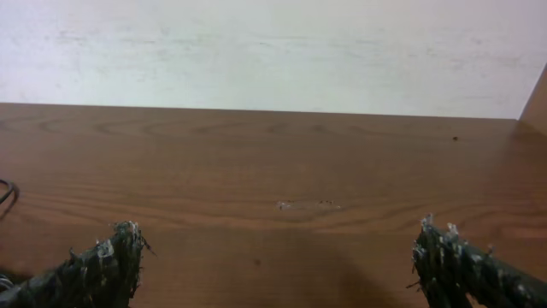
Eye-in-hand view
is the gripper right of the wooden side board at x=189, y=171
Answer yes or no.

yes

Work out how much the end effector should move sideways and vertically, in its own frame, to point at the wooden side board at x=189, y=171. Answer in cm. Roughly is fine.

left by 12, down by 13

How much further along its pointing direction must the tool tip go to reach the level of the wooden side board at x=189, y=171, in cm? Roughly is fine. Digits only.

29

